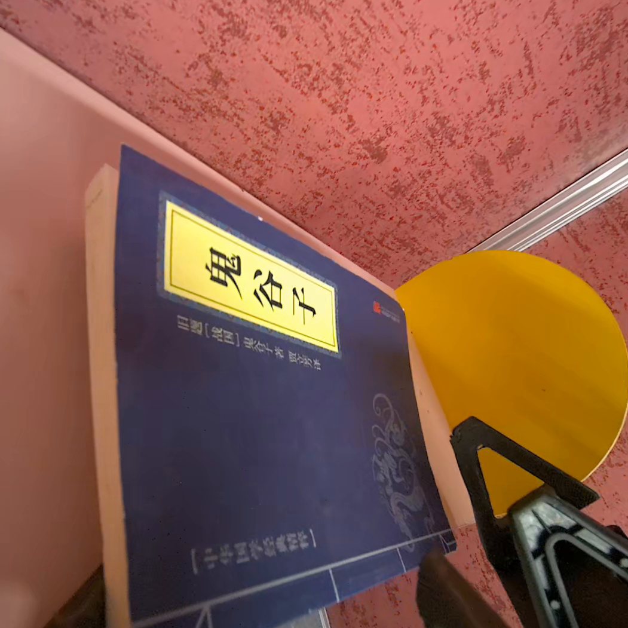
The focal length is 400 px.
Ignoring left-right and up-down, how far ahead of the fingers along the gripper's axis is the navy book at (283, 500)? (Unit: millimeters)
31
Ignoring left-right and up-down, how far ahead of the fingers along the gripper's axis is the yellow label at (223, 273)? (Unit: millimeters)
74
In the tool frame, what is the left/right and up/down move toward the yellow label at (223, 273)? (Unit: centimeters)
1.7 left; 4.5 up
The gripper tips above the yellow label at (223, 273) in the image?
no
